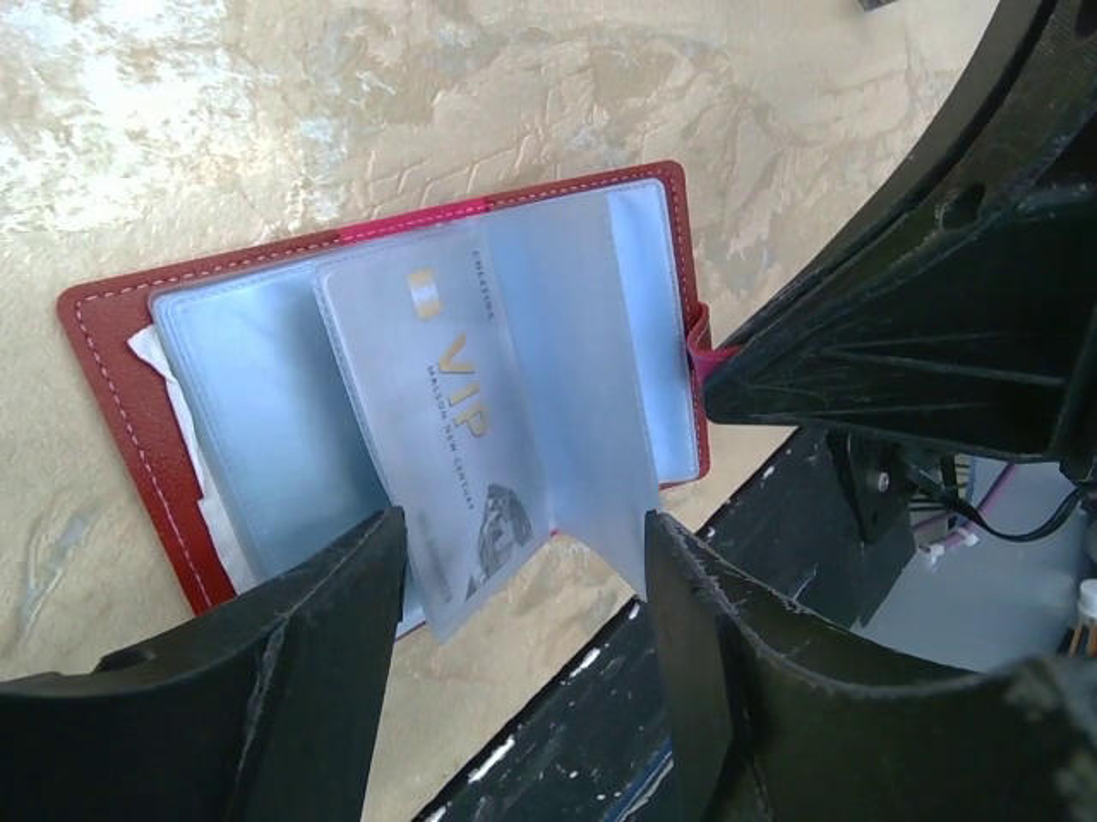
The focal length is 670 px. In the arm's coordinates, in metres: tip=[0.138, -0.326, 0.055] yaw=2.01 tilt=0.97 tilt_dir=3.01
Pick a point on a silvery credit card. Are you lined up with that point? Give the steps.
Silvery credit card: pixel (449, 446)
Where the gripper would land, going straight down: (472, 510)
Error right in the image ~ -0.007 m
Error up in the image ~ 0.016 m
Image right, in the arm's axes = (cos(yaw), sin(yaw)) = (cos(2.01), sin(2.01)) = (-0.425, 0.905)
Image up, in the arm's axes = (-sin(yaw), cos(yaw)) = (-0.905, -0.425)
Move = error right * image right + error up * image up = -0.007 * (-0.425, 0.905) + 0.016 * (-0.905, -0.425) = (-0.012, -0.013) m
Goal = tip + move = (0.138, -0.326) + (-0.012, -0.013) = (0.126, -0.339) m
Distance to move = sqrt((-0.012)**2 + (-0.013)**2) = 0.018 m
Lined up (within 0.02 m)? 0.018 < 0.02, so yes
